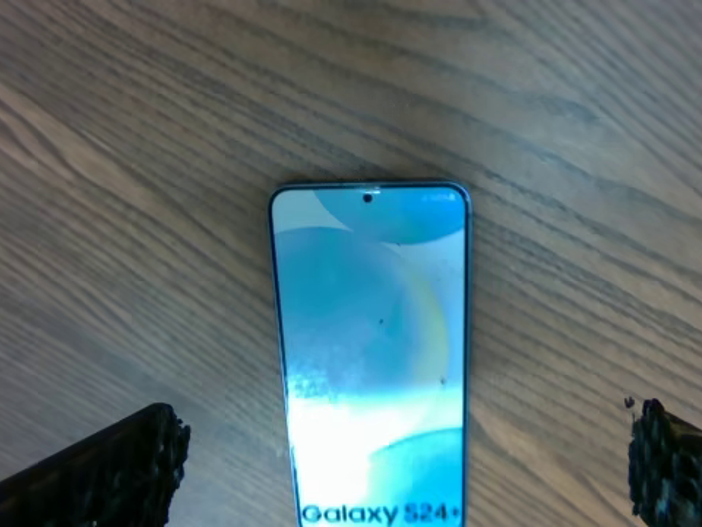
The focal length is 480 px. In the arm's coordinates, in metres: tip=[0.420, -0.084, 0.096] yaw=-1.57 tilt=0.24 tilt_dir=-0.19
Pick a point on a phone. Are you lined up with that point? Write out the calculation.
Phone: at (372, 239)
Spot straight below the gripper: (400, 299)
Gap right in the image ≈ -0.011 m
Gap up in the image ≈ 0.024 m
Image right, in the arm's axes = (cos(yaw), sin(yaw)) = (cos(-1.57), sin(-1.57)) = (0.001, -1.000)
Image up, in the arm's axes = (-sin(yaw), cos(yaw)) = (1.000, 0.001)
Move = gap right * image right + gap up * image up = -0.011 * (0.001, -1.000) + 0.024 * (1.000, 0.001) = (0.024, 0.011) m
New position = tip + move = (0.420, -0.084) + (0.024, 0.011) = (0.444, -0.073) m
Length of the move = sqrt(0.024^2 + 0.011^2) = 0.026 m
Lined up (within 0.02 m)? 0.026 >= 0.02, so no
